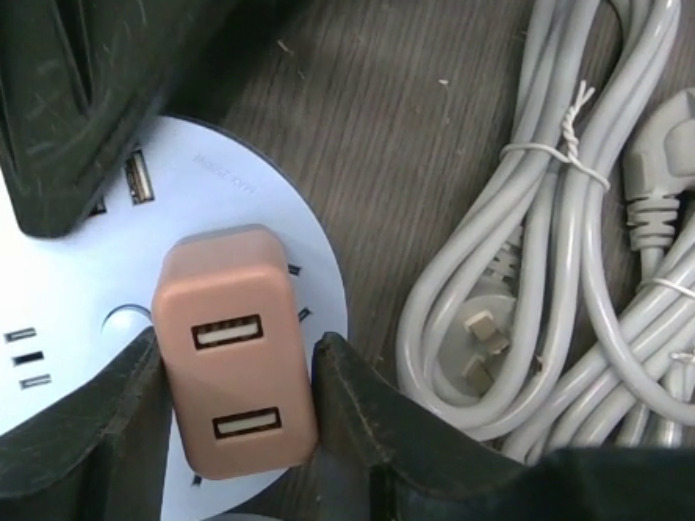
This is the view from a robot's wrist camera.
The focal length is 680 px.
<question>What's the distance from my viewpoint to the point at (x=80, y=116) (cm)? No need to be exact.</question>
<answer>Around 13 centimetres.</answer>
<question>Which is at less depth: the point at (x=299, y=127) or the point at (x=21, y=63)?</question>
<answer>The point at (x=21, y=63).</answer>
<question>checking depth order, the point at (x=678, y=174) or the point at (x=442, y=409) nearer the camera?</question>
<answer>The point at (x=442, y=409).</answer>
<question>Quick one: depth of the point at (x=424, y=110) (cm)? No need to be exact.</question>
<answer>Around 24 centimetres.</answer>
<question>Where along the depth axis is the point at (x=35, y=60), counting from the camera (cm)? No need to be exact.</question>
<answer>Around 13 centimetres.</answer>
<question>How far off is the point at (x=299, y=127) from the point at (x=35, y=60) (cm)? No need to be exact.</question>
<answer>Around 11 centimetres.</answer>
